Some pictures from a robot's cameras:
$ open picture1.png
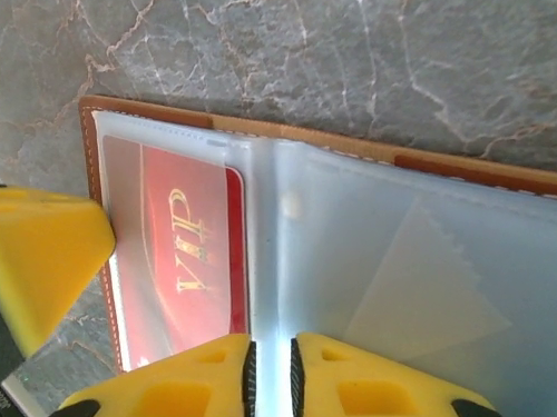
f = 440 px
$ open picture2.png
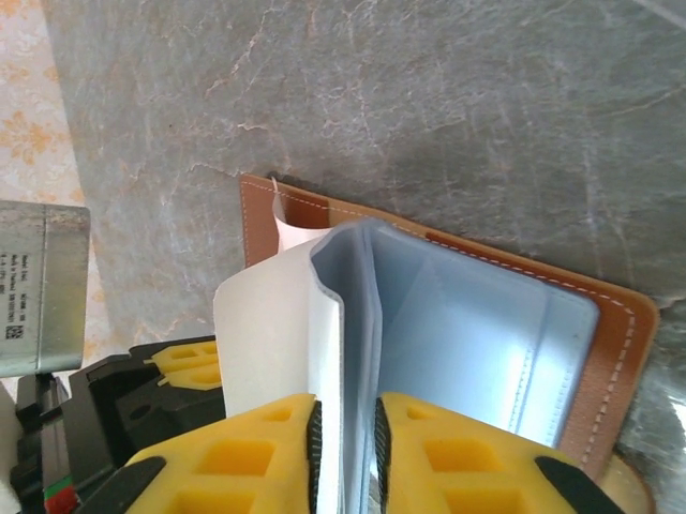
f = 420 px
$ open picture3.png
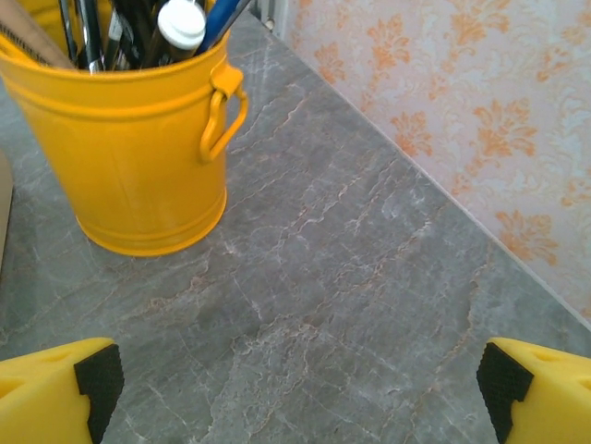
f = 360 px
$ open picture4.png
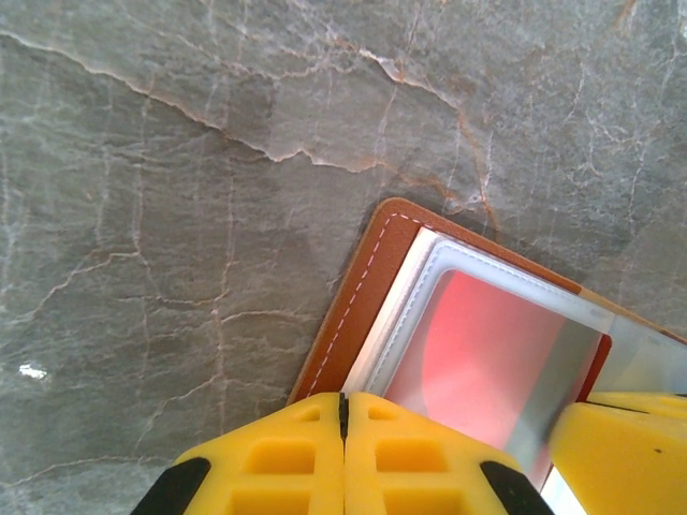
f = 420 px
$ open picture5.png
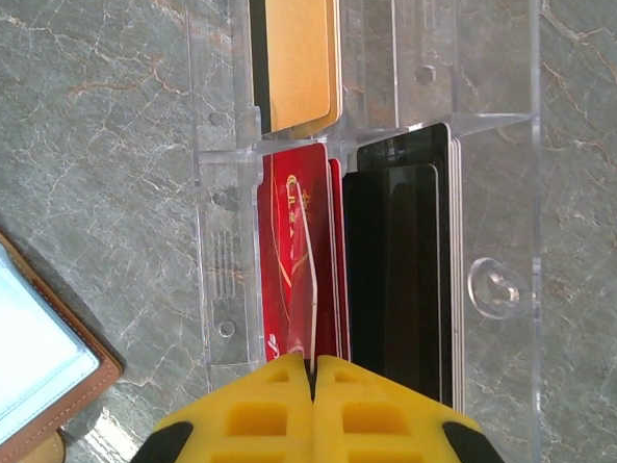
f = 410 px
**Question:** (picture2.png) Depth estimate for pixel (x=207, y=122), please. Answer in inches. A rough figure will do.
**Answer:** 8 inches

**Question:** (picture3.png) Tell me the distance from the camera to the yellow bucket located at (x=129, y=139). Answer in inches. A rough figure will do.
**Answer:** 6 inches

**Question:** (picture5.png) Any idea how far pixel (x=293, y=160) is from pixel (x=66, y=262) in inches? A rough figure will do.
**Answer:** 5 inches

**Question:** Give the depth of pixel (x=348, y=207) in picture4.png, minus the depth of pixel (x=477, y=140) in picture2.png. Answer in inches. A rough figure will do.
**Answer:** -1 inch

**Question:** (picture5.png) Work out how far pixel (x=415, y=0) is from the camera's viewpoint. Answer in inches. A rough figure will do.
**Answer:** 8 inches

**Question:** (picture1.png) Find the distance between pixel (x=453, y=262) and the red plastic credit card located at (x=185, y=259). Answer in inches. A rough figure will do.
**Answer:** 3 inches

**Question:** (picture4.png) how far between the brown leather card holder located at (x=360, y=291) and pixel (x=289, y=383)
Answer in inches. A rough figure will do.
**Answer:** 1 inch

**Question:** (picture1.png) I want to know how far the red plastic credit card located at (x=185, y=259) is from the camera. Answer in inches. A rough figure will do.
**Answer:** 4 inches

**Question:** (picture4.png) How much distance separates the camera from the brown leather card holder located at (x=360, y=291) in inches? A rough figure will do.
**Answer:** 4 inches

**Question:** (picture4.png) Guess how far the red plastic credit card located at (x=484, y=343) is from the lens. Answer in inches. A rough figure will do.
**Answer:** 4 inches

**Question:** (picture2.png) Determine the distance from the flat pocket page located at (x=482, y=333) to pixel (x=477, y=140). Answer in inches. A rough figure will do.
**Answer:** 2 inches

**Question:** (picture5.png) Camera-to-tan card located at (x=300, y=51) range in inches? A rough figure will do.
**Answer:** 5 inches

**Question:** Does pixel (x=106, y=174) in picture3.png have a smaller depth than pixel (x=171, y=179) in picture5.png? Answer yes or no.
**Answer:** yes

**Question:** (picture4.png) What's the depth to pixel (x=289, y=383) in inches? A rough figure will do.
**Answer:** 4 inches

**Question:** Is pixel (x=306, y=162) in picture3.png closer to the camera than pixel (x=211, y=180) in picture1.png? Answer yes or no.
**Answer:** no

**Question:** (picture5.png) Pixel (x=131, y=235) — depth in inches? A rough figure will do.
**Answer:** 7 inches

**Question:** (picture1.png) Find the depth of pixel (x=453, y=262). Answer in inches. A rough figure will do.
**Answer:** 3 inches

